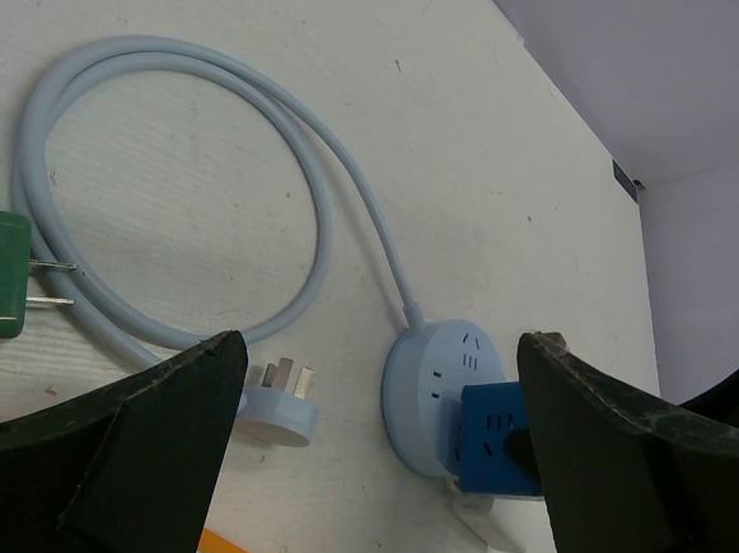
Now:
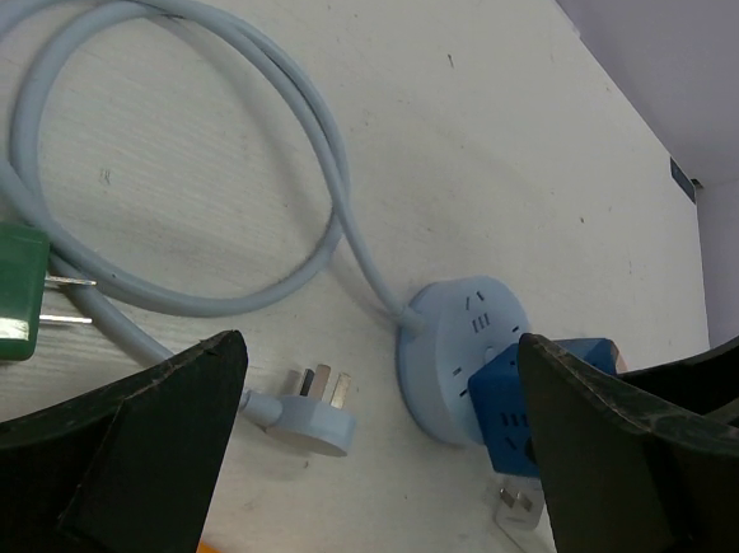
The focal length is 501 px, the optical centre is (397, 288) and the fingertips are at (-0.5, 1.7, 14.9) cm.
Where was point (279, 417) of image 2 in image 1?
[244, 408]
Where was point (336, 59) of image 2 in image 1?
[285, 63]
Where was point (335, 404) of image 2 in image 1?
[298, 395]
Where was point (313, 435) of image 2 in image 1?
[277, 423]
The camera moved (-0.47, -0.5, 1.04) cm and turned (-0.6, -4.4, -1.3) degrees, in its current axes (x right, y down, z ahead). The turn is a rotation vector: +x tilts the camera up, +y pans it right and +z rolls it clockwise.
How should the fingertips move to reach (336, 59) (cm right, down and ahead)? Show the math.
Same point in image 1: (285, 63)
Lens distortion: small
Corrected for the turn = (285, 63) rotated by (0.6, 4.4, 1.3) degrees = (329, 58)
Disparity in x = 329 - 336 = -7 px, too small to triangulate
Depth ≈ 28.5 cm
Right of the camera = (x - centre x) × depth / focal length = (336 - 397) × 28.5 / 501 = -3.5 cm
Down from the camera = (y - centre y) × depth / focal length = (59 - 288) × 28.5 / 501 = -13.0 cm
Offset = (right, down, depth) - fingertips = (-3.5, -13.0, 28.5) - (-0.5, 1.7, 14.9) = (-3.0, -14.7, 13.6) cm
Between the fingers? no
